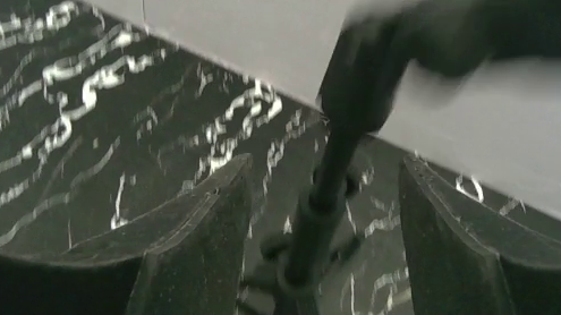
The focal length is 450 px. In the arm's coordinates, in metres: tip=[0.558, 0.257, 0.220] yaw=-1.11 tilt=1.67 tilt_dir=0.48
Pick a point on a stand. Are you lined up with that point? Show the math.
Stand: pixel (299, 256)
Where the gripper would land if lowered vertically: (324, 169)
Error right in the image ≈ 0.001 m
Error up in the image ≈ 0.006 m (measured in the arm's xy plane; from this camera angle, the point appears below the landing spot)
Image right, in the arm's axes = (cos(yaw), sin(yaw)) = (cos(-1.11), sin(-1.11)) = (0.445, -0.896)
Image up, in the arm's axes = (-sin(yaw), cos(yaw)) = (0.896, 0.445)
Move = error right × image right + error up × image up = 0.001 × (0.445, -0.896) + 0.006 × (0.896, 0.445) = (0.006, 0.002) m
Target = tip + move = (0.558, 0.257) + (0.006, 0.002) = (0.564, 0.259) m
Length of the move = √(0.006² + 0.002²) = 0.006 m
Lined up (within 0.02 m)? 0.006 < 0.02, so yes
